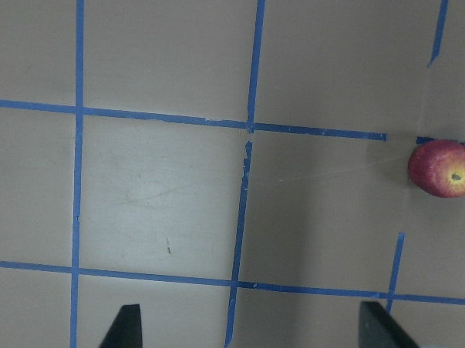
* **tool-frame planar TCP move to the red apple at (436, 163):** right by 0.262 m and up by 0.048 m
* **the red apple at (436, 163) forward distance from tips along the gripper's pointing direction:** 0.305 m
